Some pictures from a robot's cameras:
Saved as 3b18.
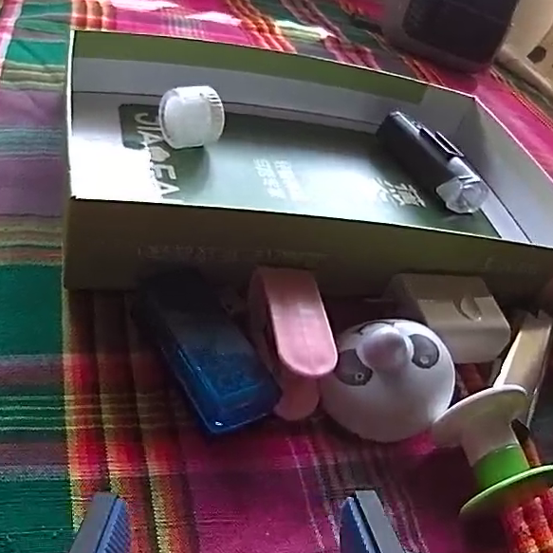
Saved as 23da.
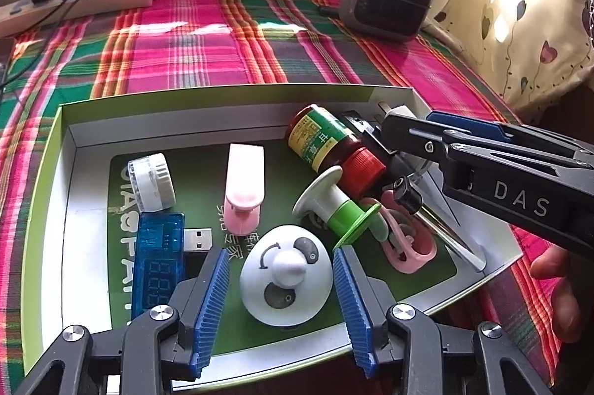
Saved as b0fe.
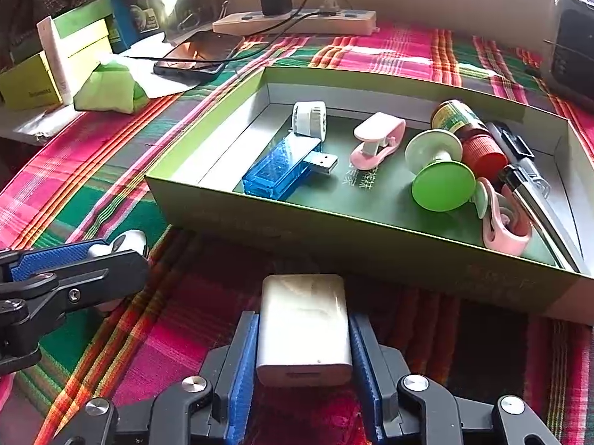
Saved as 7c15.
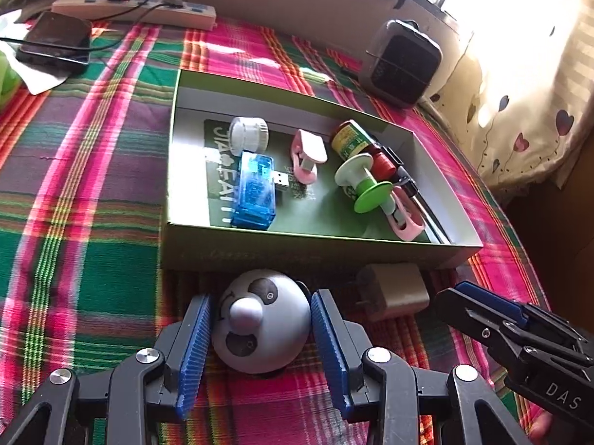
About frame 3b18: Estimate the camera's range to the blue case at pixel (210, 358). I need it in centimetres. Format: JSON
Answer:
{"estimate_cm": 16.0}
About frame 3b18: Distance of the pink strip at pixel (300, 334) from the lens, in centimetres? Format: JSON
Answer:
{"estimate_cm": 16.4}
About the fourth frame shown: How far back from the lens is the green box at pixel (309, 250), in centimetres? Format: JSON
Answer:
{"estimate_cm": 14.0}
